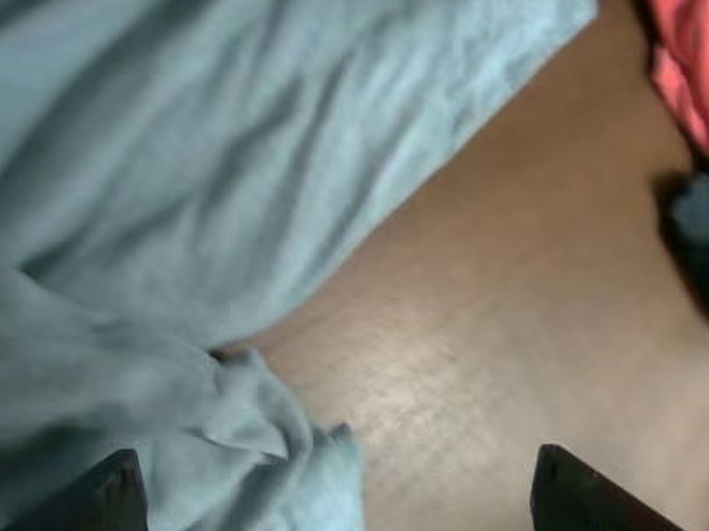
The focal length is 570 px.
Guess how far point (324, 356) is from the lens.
I'd say 0.182 meters.
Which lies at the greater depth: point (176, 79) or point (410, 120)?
It would be point (410, 120).
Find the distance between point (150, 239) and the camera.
Point (150, 239) sits about 0.154 meters away.
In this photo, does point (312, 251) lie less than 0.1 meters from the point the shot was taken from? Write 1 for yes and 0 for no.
0
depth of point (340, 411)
Estimated at 0.182 meters.
